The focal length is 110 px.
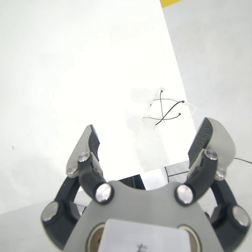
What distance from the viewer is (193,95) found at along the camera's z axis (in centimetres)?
86.0

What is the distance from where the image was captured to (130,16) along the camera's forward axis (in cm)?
20.9

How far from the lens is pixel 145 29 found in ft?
0.688

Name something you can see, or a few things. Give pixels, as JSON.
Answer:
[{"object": "clear film", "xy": [191, 106]}]

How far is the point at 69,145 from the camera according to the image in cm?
35.0

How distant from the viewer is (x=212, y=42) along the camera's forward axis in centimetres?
70.6

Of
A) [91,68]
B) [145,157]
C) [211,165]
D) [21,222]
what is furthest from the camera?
[21,222]

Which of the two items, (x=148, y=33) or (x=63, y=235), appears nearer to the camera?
(x=63, y=235)

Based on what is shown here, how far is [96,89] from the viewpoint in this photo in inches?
10.95

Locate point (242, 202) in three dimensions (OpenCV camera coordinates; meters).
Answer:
(1.276, 0.845, 1.010)

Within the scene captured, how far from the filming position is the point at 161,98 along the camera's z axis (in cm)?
24.9

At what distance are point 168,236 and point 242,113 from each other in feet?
4.274

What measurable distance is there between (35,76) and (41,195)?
38.5 cm

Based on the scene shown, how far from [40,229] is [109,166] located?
7.259 ft

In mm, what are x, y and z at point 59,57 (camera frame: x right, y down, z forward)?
(-151, -163, 270)

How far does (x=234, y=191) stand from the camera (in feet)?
3.264

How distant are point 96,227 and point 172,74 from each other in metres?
0.268

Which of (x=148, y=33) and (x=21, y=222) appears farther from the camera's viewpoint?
(x=21, y=222)
